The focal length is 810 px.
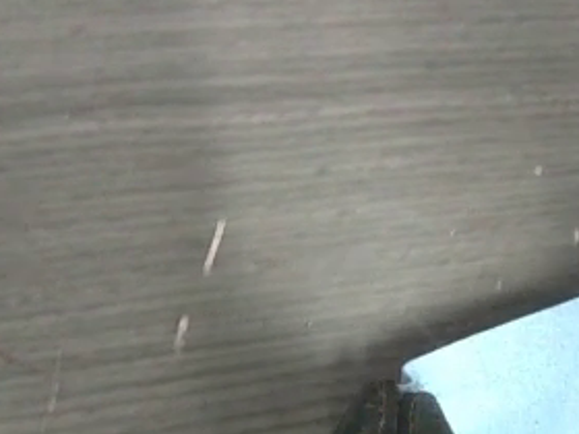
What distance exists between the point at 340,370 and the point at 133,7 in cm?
7.8

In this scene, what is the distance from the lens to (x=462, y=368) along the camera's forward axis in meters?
0.156

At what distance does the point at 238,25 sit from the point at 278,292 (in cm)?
5.1

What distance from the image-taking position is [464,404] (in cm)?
15.7

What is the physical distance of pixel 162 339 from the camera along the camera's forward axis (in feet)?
0.509

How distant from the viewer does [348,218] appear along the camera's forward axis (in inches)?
6.38

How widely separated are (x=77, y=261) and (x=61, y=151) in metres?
0.020

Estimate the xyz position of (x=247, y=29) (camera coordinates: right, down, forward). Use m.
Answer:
(-0.007, -0.035, 0.160)

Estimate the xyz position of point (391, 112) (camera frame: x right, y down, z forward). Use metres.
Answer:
(0.021, -0.021, 0.164)

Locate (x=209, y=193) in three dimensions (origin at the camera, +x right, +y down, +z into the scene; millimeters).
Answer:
(-15, -4, 158)

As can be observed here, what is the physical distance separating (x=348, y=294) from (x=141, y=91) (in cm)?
5.4

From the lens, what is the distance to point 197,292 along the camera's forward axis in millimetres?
157

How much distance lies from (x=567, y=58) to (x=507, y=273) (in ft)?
0.157

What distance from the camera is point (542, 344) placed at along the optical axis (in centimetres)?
16.1

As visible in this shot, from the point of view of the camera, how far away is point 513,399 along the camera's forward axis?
0.160 m

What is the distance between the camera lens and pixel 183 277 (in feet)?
0.513

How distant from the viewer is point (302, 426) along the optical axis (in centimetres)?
15.9
